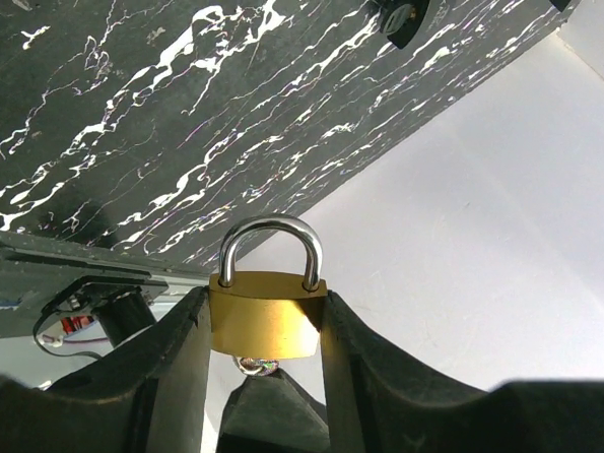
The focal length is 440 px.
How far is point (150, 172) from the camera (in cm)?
36.7
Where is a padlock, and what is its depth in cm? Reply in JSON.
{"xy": [266, 304], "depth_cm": 13.7}
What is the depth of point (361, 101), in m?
0.497
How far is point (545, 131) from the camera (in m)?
0.730
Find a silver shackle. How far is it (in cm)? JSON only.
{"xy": [266, 222], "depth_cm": 13.2}
